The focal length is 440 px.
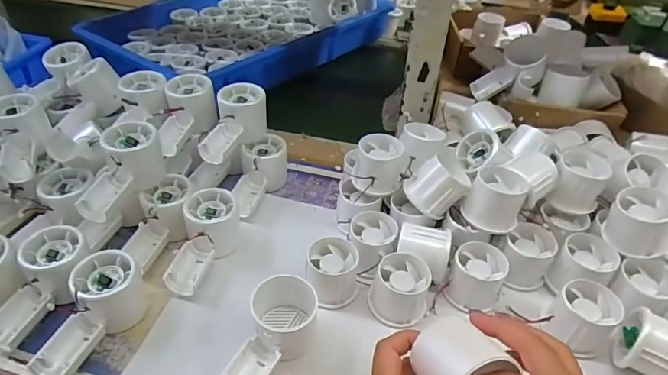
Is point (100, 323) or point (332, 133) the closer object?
point (100, 323)

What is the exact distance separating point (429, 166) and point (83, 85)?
462mm

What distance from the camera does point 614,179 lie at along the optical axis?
485 millimetres

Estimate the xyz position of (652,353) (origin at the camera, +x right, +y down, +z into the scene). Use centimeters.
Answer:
(26.8, 14.1, 37.8)

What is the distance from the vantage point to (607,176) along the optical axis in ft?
1.586

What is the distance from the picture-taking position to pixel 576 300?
1.390ft

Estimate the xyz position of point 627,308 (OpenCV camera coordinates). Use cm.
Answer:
(27.7, 11.4, 42.3)

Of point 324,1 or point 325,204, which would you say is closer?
point 325,204

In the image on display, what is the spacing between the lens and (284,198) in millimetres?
563

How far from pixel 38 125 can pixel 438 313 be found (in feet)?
1.652

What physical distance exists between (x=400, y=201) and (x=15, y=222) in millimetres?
423

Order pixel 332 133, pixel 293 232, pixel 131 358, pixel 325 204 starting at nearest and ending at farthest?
1. pixel 131 358
2. pixel 293 232
3. pixel 325 204
4. pixel 332 133

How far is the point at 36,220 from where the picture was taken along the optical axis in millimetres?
479

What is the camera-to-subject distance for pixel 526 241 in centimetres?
47.9

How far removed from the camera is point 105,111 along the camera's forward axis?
0.592 m

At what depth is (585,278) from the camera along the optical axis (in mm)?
439

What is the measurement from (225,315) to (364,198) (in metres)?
0.201

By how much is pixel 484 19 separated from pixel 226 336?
2.430 ft

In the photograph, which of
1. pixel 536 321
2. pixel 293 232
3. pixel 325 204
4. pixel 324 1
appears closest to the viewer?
pixel 536 321

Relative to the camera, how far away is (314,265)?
43.3 cm

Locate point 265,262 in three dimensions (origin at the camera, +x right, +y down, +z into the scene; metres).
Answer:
(-0.074, 0.081, 0.467)

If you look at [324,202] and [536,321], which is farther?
[324,202]

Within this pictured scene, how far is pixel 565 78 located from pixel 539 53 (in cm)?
5.8
